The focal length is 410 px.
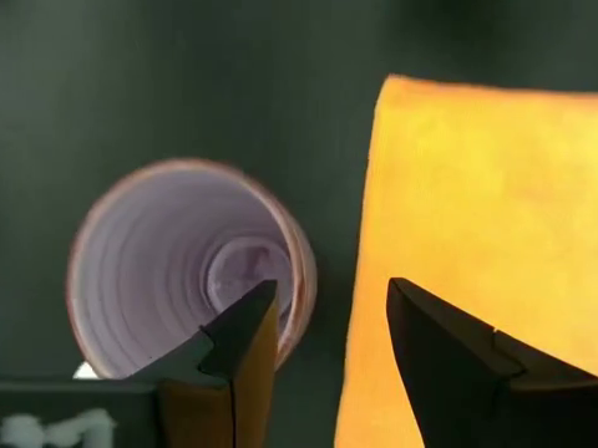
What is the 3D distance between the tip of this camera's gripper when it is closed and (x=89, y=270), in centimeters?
9.0

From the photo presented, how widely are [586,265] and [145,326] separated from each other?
0.686 feet

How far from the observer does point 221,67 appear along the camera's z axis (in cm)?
25.3

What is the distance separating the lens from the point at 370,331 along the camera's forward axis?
0.216 meters

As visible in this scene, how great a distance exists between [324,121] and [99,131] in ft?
0.483

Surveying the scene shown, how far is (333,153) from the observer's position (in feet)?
0.769

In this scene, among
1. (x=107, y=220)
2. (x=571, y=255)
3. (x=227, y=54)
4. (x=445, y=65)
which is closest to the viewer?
(x=107, y=220)

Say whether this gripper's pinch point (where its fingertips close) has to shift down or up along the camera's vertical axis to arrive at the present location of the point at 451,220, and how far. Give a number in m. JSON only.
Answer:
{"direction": "up", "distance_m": 0.021}

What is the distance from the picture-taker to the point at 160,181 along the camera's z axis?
14.7 centimetres

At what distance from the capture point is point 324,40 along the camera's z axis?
0.244 metres

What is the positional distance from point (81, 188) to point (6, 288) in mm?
81

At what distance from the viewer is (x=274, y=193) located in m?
0.237

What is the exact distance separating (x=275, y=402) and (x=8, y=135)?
251mm

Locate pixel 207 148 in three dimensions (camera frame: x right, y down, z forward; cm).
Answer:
(-5.6, -4.6, 24.7)

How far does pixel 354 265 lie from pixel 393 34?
0.137m

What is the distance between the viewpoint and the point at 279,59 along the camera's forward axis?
0.811ft

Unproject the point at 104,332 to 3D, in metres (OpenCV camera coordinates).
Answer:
(-0.069, 0.039, 0.142)

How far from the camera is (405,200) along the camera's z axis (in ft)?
0.718

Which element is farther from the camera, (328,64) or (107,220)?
(328,64)

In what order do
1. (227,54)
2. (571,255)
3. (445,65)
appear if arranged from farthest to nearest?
1. (227,54)
2. (445,65)
3. (571,255)

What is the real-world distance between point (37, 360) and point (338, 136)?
23.1 cm

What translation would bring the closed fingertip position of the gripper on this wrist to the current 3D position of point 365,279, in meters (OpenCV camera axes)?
(0.027, 0.011, 0.109)

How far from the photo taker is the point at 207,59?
255mm

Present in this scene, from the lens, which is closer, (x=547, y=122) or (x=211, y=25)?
(x=547, y=122)

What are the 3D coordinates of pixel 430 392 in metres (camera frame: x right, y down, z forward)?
(0.026, 0.034, 0.080)

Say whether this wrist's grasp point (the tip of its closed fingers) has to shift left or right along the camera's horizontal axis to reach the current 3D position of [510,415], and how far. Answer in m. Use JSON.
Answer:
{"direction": "right", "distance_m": 0.020}
